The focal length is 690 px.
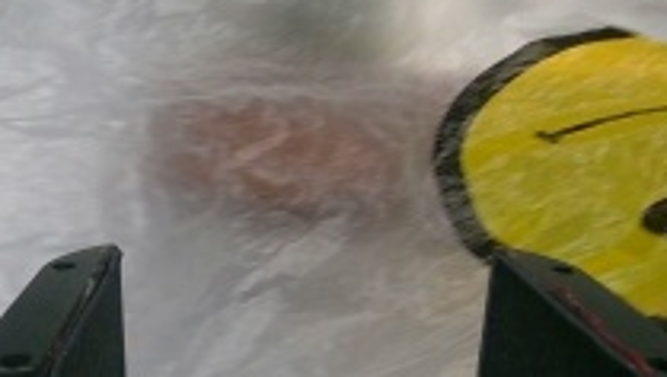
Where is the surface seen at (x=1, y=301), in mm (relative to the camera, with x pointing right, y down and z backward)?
(-105, 36, -206)

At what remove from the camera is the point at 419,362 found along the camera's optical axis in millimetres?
209

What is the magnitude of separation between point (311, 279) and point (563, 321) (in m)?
0.139

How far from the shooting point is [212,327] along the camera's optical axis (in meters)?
0.208

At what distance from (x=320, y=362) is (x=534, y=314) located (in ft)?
0.401

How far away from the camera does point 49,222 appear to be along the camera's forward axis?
22.4 cm

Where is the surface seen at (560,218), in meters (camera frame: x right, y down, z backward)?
(0.068, 0.010, -0.223)

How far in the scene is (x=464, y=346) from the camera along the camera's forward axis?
0.702ft

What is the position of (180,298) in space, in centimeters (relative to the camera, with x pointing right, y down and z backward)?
(-4.8, 3.5, -21.2)

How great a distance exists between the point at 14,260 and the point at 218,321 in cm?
7.2

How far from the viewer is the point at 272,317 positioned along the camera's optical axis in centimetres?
21.1

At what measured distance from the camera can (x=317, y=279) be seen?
22.0 centimetres

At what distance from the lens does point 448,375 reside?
0.208 metres

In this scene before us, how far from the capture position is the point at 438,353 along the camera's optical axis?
211 millimetres

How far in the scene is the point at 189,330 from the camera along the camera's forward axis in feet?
0.677
